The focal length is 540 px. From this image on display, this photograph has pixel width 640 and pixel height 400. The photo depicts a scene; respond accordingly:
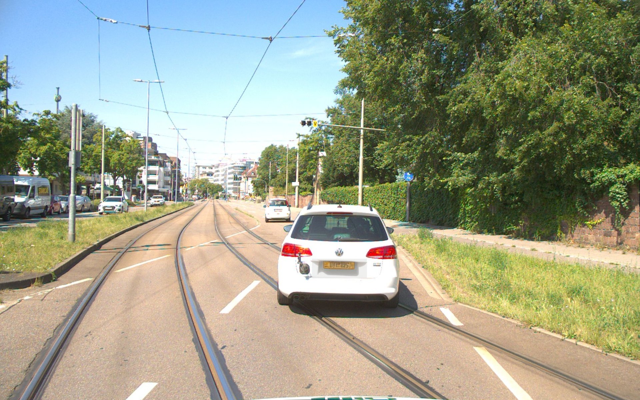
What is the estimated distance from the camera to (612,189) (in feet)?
55.8

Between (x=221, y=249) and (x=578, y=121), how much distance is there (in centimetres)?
1209

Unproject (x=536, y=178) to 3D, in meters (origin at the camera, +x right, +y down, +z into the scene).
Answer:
(8.09, -0.66, 20.61)

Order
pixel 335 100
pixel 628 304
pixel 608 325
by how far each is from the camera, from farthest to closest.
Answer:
pixel 335 100
pixel 628 304
pixel 608 325

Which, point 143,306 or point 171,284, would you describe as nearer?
point 143,306

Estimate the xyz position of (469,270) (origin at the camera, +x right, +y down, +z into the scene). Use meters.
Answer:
(2.93, 1.43, 10.89)

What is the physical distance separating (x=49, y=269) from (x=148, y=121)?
3441cm

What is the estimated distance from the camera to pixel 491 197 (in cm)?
2388

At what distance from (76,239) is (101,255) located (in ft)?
9.23

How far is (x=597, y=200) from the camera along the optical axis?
18152 millimetres

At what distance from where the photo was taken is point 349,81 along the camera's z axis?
25644 mm

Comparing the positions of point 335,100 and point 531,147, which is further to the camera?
point 335,100

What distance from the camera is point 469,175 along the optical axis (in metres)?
22.4

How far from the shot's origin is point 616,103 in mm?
17295

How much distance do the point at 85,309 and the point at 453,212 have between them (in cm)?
2320

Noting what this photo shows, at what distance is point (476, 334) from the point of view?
21.8 feet

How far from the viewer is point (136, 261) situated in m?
13.2

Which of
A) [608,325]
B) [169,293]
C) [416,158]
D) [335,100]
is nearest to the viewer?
[608,325]

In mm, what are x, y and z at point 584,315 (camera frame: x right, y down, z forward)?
(3337, 1451, 6915)

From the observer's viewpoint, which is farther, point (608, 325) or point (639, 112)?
point (639, 112)

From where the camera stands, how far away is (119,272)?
11.3 metres

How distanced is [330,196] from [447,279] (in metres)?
46.6

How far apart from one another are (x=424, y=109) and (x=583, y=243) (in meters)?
9.06
